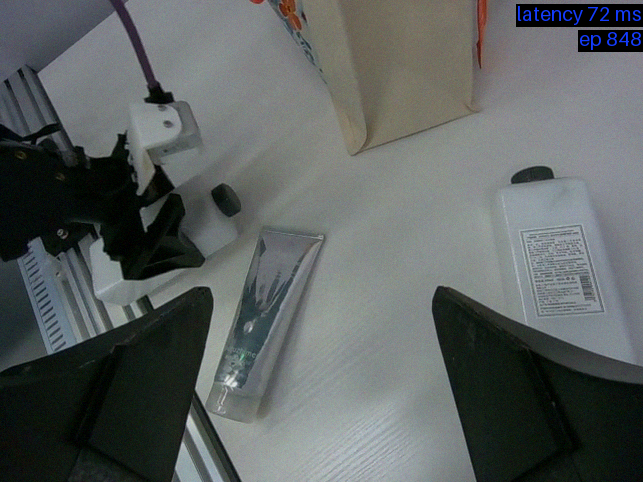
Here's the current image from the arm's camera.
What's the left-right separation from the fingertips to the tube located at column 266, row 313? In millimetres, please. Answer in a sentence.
The lateral shift required before the jaws line up with the tube located at column 266, row 313 is 55mm to the left.
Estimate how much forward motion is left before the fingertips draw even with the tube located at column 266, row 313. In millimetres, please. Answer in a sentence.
Only counting the approach direction, the tube located at column 266, row 313 is forward of the fingertip plane by 117mm.
